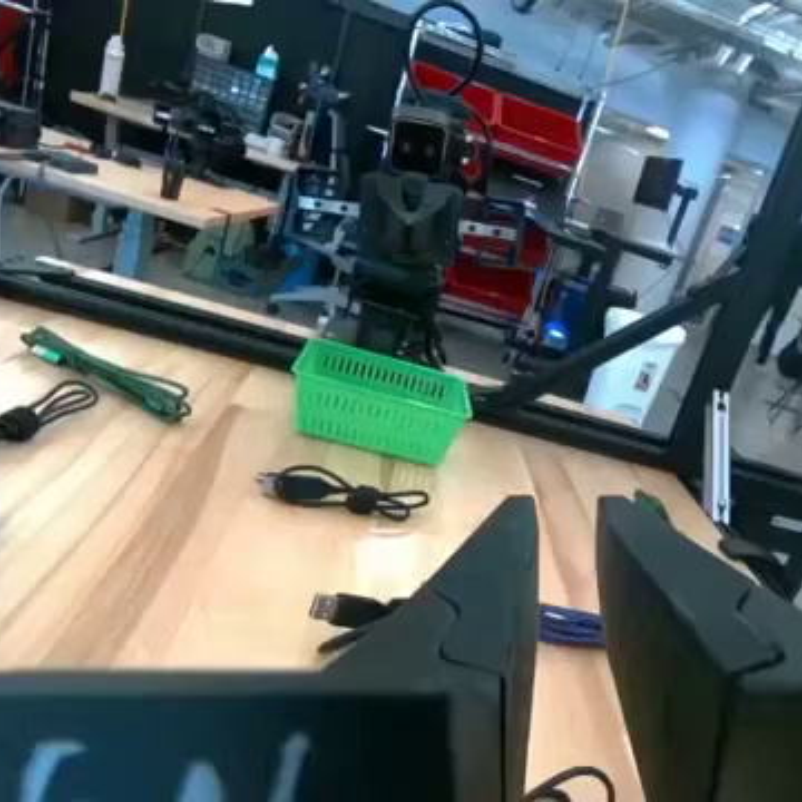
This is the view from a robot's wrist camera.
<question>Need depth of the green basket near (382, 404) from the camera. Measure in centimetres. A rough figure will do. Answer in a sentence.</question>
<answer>The estimated depth of the green basket near (382, 404) from the camera is 58 centimetres.</answer>
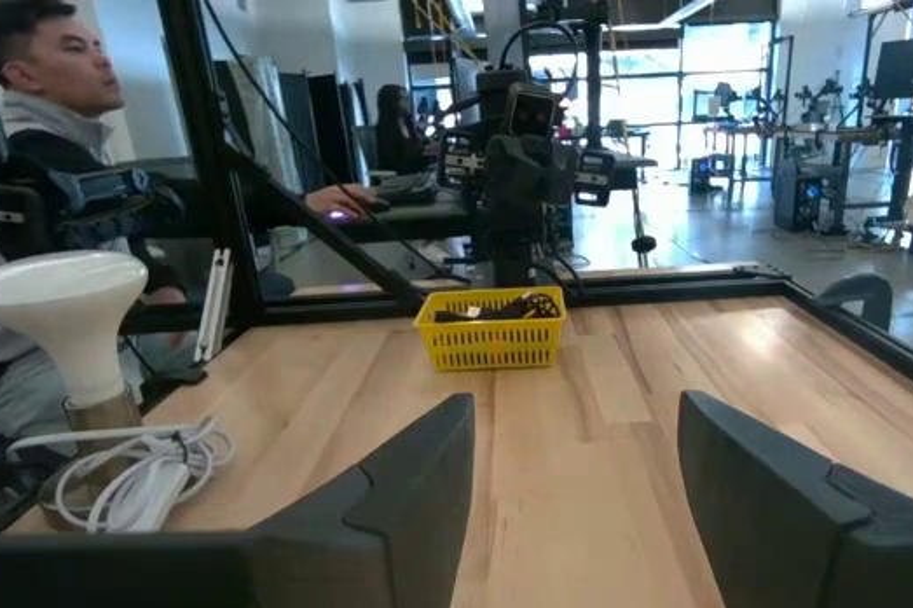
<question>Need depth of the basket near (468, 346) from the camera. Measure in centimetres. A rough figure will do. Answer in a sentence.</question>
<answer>The estimated depth of the basket near (468, 346) from the camera is 58 centimetres.</answer>
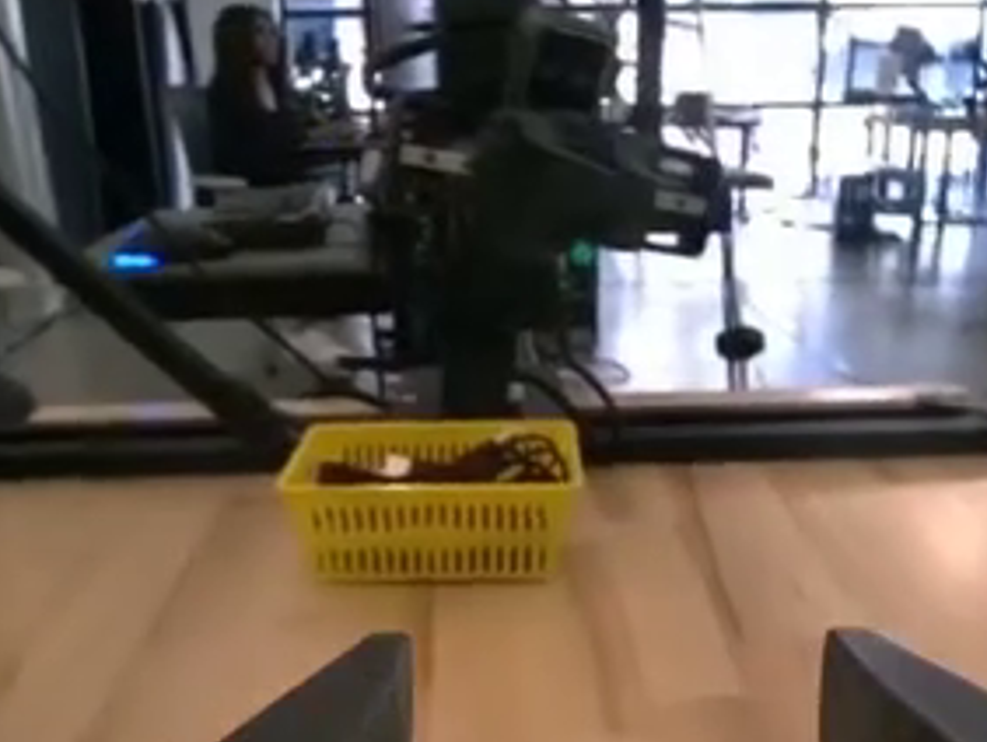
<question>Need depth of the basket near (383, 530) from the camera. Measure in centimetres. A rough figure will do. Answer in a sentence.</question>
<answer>The estimated depth of the basket near (383, 530) from the camera is 57 centimetres.</answer>
